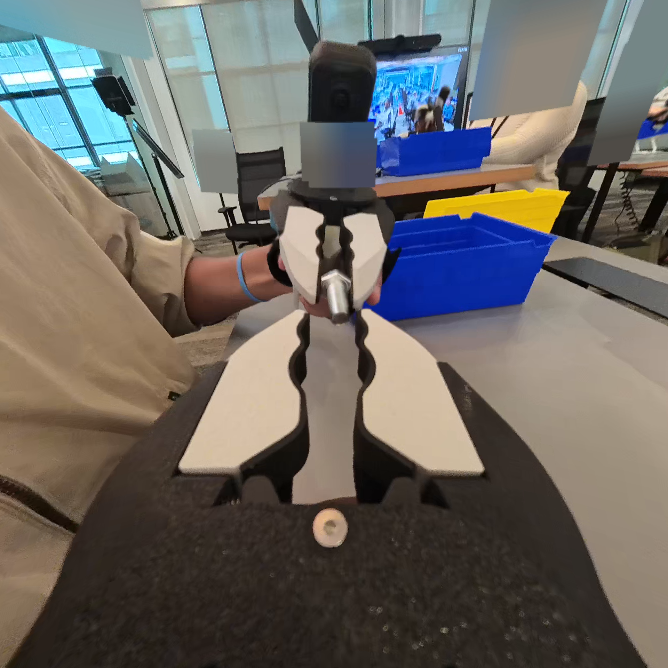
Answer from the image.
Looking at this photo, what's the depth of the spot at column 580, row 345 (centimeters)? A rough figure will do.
Around 34 centimeters.

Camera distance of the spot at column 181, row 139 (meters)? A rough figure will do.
Around 4.16 meters.

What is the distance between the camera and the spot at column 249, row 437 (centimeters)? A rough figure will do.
Around 7 centimeters.

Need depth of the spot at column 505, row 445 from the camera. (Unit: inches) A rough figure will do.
Around 3 inches.

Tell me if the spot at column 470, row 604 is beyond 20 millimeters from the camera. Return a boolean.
True

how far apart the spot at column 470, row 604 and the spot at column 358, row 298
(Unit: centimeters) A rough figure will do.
Around 13 centimeters.

